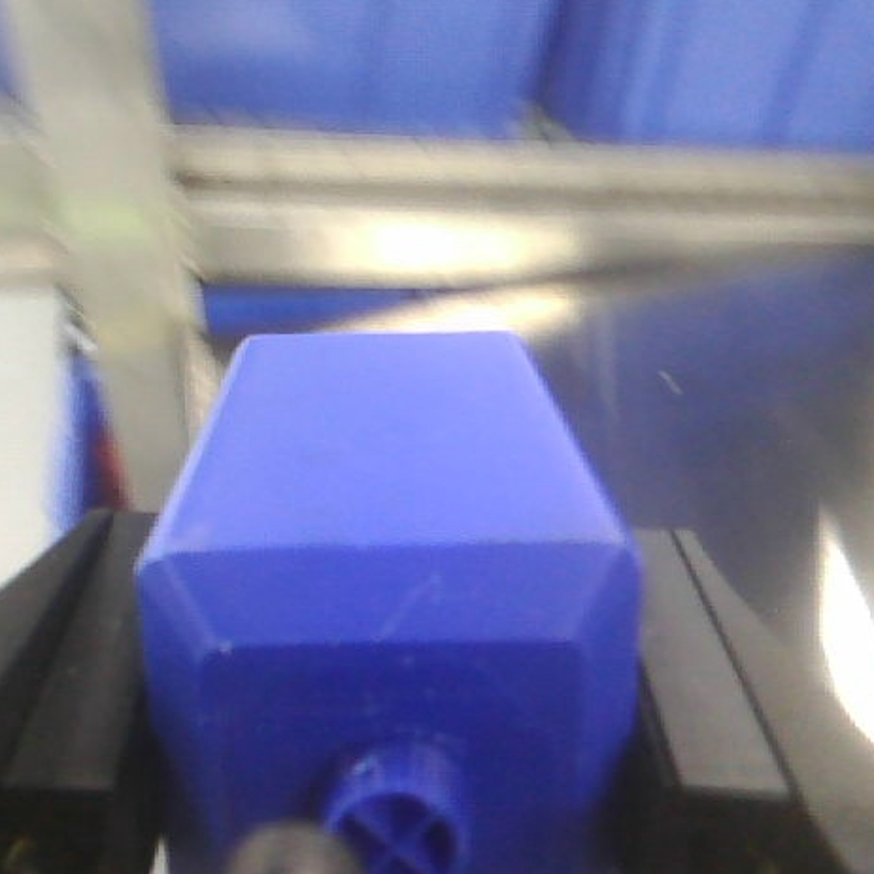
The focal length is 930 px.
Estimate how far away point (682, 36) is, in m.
0.622
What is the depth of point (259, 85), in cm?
60.6
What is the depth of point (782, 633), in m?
0.363
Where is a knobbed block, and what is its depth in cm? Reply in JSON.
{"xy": [386, 484], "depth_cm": 8.6}
